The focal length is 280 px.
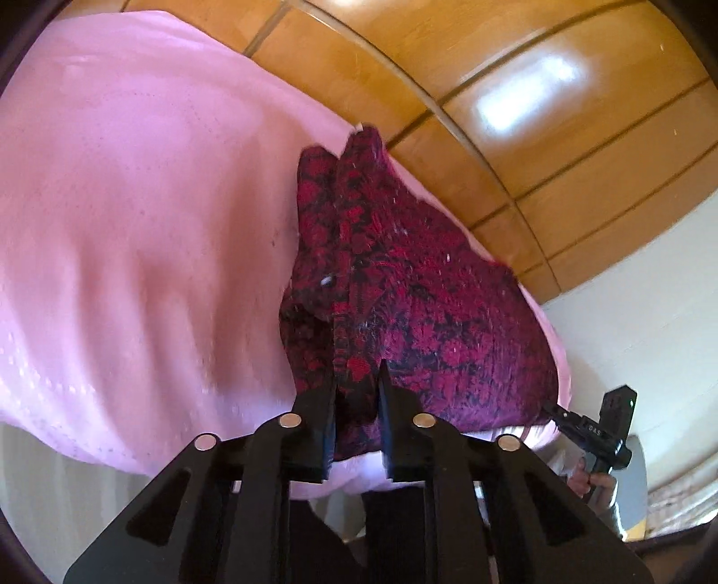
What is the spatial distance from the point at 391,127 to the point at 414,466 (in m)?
0.588

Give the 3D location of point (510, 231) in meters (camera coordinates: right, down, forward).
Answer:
(0.479, -0.210, 0.761)

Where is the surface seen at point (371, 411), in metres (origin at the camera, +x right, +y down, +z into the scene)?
(0.005, 0.046, 0.104)

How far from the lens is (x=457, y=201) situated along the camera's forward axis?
0.669 m

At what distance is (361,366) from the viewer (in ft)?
0.357

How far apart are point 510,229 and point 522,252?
0.467 feet

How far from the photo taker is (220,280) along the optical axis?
0.136m

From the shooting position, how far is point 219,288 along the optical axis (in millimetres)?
134

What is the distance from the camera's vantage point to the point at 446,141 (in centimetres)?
52.2

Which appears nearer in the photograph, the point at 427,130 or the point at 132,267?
the point at 132,267

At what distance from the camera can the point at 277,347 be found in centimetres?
14.3

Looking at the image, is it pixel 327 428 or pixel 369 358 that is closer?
pixel 327 428

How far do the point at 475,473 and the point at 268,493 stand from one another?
0.056 metres

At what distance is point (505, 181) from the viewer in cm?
60.9

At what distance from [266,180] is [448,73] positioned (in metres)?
0.463

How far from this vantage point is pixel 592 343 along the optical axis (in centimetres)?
95.4

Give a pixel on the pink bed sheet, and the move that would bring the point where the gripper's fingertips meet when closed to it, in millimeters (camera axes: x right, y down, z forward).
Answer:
[135,202], offset (-129, -89, -19)

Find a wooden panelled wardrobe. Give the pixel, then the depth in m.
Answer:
(516,112), 0.444 m

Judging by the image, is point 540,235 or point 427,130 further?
point 540,235
